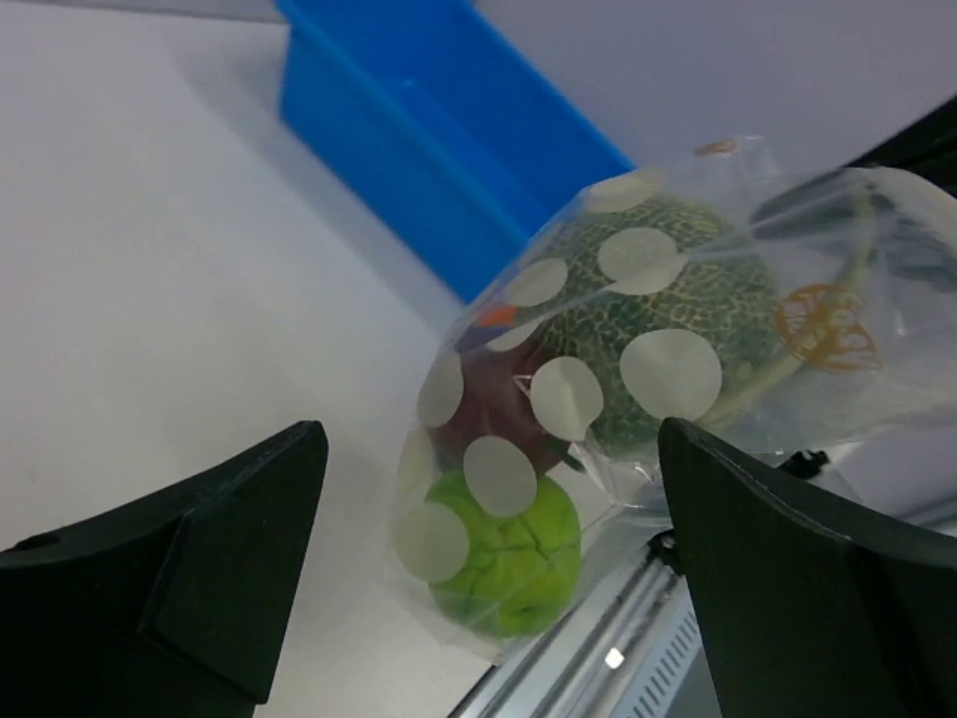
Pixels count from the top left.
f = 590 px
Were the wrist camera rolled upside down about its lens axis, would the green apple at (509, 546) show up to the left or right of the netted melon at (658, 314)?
right
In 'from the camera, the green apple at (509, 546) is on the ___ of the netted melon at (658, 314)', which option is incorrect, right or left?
right
